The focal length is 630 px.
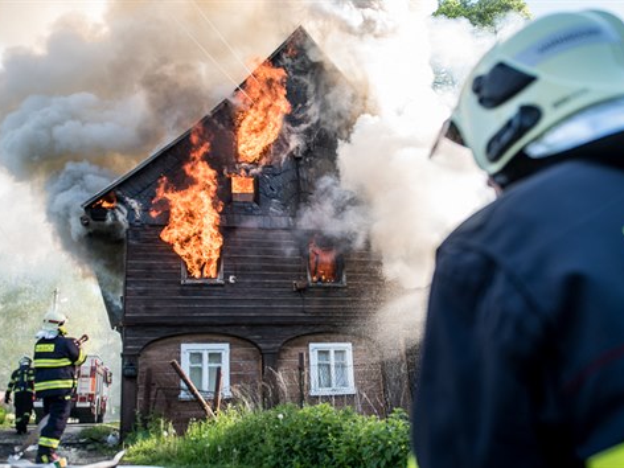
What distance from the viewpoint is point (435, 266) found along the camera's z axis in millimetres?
1125

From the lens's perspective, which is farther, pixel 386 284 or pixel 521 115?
pixel 386 284

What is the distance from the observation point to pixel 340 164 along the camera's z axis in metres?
16.6

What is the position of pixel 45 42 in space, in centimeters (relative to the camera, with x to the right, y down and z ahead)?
(-848, -609, 2044)

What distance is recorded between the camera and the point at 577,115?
44.8 inches

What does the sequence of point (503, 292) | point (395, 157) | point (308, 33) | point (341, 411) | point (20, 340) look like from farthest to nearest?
point (20, 340)
point (308, 33)
point (395, 157)
point (341, 411)
point (503, 292)

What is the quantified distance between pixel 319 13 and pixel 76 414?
1450 centimetres

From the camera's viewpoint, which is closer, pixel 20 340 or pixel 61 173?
pixel 61 173

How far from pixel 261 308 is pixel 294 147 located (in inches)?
176

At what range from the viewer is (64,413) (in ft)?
25.4

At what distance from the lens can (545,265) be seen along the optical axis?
3.10 ft

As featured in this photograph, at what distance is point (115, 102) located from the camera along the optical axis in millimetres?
19409

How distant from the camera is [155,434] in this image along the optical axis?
13.4m

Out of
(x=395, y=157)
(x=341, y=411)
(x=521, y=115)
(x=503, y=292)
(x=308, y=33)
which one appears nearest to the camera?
(x=503, y=292)

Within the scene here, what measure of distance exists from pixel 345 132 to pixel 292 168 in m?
1.76

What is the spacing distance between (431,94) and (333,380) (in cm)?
774

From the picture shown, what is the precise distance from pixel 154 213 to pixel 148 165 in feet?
4.18

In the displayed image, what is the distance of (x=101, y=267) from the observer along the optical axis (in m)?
17.7

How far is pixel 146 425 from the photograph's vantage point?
1441 cm

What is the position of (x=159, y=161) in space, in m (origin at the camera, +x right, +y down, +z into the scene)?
(-3.91, -1.85, 16.33)

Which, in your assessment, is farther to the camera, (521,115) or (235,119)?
(235,119)

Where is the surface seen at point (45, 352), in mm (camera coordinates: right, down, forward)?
(-3427, 1525, 8262)

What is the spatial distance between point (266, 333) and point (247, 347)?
0.57 m
